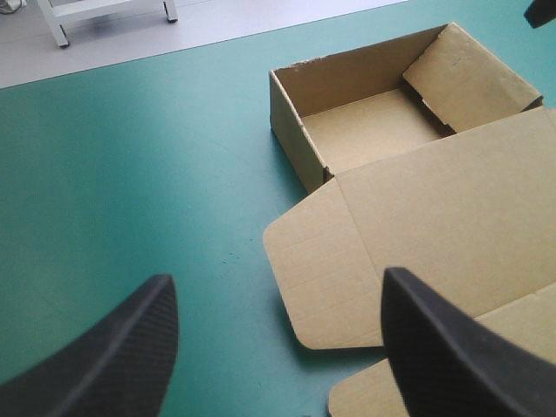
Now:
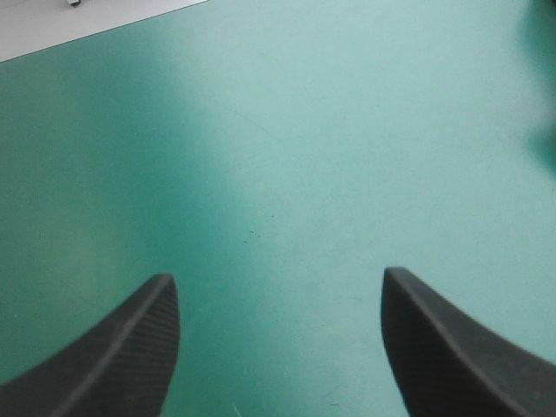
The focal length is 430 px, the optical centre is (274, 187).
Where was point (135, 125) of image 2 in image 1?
[123, 153]
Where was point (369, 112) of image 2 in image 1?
[342, 147]
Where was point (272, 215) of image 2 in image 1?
[251, 238]
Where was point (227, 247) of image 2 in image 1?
[207, 267]
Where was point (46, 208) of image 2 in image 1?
[31, 227]
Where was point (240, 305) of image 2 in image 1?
[217, 322]
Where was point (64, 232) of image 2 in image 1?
[47, 251]
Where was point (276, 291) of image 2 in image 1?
[252, 309]
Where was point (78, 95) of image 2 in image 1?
[69, 124]
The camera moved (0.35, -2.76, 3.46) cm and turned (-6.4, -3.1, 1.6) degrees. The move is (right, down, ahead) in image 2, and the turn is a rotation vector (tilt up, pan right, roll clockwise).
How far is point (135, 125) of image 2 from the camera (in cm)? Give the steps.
In image 1: (123, 153)
Lens distortion: small
Without the rotation = (123, 153) rotated by (6.4, 3.1, -1.6) degrees = (145, 109)
Shift in y = 109 - 125 = -16 px
Pixels from centre = 109 - 187 = -78 px
Depth = (focal length * move down - pixels from centre * move ahead) / shift = (430 * (-2.76) - (-78) * 3.46) / (-16) = (-1186.8 - (-269.88)) / (-16) = -916.92 / (-16) = 57.3 cm
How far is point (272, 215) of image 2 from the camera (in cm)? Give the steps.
In image 1: (251, 238)
Lens distortion: small
Without the rotation = (251, 238) rotated by (6.4, 3.1, -1.6) degrees = (275, 190)
Shift in y = 190 - 215 = -25 px
Pixels from centre = 190 - 187 = 3 px
Depth = (focal length * move down - pixels from centre * move ahead) / shift = (430 * (-2.76) - 3 * 3.46) / (-25) = (-1186.8 - 10.38) / (-25) = -1197.18 / (-25) = 47.9 cm
